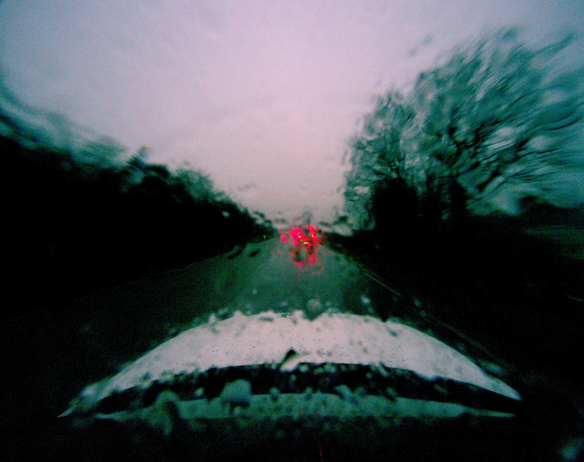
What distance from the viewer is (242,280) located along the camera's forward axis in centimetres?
696

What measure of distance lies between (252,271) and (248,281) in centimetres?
167

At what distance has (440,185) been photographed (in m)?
19.9

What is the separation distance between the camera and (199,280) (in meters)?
7.04

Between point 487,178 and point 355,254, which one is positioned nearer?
point 355,254

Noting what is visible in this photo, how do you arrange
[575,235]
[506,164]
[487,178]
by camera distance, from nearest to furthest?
[575,235]
[506,164]
[487,178]

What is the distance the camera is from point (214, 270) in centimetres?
882

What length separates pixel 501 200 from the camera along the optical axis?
11563 mm

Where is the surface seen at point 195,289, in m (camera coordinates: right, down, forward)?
(-2.78, 1.61, 6.01)

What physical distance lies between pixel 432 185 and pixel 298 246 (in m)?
14.1

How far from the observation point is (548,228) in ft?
35.5

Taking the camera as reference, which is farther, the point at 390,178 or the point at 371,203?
the point at 371,203

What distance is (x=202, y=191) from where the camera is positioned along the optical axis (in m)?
23.9

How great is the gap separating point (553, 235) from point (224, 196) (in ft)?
111

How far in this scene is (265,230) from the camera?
134 ft

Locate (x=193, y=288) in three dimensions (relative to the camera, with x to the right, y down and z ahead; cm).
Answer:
(-288, 162, 613)

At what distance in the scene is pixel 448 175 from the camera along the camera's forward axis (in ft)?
64.7

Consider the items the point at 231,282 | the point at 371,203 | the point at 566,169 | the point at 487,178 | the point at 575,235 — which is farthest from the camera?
the point at 371,203

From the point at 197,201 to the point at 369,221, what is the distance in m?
20.0

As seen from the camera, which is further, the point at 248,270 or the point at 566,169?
the point at 566,169

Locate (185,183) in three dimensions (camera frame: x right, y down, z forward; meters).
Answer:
(-9.39, -3.89, 18.61)

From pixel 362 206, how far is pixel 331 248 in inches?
473

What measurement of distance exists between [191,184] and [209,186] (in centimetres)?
346
